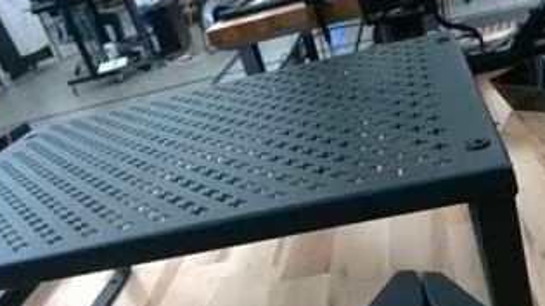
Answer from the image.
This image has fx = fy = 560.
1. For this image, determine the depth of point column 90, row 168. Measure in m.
approximately 0.32 m
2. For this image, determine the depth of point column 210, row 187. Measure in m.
approximately 0.24 m
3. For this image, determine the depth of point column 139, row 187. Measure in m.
approximately 0.27 m
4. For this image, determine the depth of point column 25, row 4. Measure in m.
approximately 4.13 m
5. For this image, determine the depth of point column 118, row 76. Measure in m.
approximately 4.15 m
